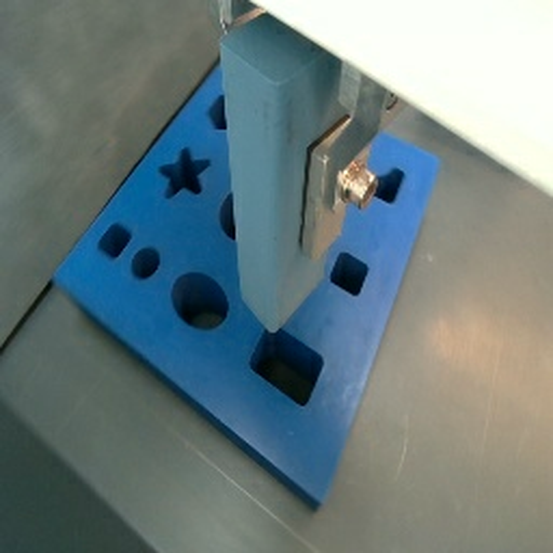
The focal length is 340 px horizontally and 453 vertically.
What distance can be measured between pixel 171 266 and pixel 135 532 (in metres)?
0.14

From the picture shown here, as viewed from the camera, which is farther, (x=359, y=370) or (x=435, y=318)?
(x=435, y=318)

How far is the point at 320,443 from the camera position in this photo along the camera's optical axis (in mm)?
201

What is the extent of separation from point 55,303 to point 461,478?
34.8 cm

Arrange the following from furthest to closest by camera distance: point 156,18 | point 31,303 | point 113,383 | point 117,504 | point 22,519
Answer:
point 156,18 > point 31,303 > point 113,383 > point 117,504 > point 22,519

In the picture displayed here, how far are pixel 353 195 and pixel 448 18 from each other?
0.06m

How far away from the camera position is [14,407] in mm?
269

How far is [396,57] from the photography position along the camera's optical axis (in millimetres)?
67

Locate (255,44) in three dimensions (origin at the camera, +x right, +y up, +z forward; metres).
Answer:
(-0.004, 0.052, 0.100)

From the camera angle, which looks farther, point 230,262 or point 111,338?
point 111,338

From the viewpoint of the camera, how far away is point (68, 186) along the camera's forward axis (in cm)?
32.1

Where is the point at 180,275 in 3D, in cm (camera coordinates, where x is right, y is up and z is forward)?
(-6.7, 0.2, 25.2)

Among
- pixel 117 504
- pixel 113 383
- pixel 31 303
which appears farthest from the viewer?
pixel 31 303

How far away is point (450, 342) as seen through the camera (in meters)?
0.27

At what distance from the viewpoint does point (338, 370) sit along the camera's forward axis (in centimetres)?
21.8

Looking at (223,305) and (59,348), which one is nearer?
(223,305)

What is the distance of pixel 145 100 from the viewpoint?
37.1cm

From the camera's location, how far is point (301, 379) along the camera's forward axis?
0.865 feet

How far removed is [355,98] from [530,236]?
306mm

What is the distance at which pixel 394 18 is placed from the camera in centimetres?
6.7

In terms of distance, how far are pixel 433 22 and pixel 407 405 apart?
0.23 m

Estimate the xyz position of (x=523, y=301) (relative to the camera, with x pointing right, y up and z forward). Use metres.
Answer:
(0.216, -0.014, 0.285)

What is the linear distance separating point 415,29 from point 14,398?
33.2 centimetres
